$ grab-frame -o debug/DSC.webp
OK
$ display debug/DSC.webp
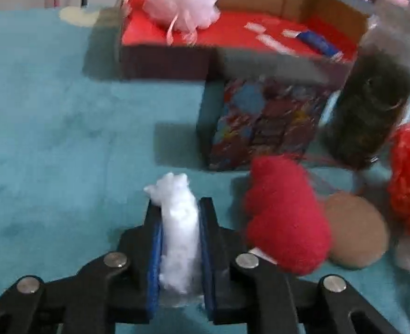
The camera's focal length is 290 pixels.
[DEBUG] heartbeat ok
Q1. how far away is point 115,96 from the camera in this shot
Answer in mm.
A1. around 217 millimeters

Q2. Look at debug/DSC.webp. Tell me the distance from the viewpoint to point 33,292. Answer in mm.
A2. around 62 millimeters

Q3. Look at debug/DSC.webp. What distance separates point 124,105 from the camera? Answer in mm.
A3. around 211 millimeters

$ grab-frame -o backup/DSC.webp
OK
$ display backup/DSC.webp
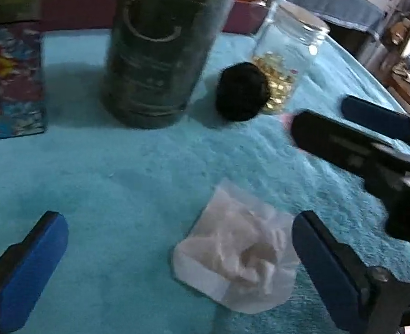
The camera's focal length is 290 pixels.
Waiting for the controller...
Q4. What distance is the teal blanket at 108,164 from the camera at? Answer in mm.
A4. around 139 millimeters

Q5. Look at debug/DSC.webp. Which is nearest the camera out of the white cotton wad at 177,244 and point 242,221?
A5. the white cotton wad at 177,244

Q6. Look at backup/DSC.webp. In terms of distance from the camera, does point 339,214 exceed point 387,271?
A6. yes

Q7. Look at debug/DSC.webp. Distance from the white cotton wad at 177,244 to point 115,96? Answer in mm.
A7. around 158 millimeters

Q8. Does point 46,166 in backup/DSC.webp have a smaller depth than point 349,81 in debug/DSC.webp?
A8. yes

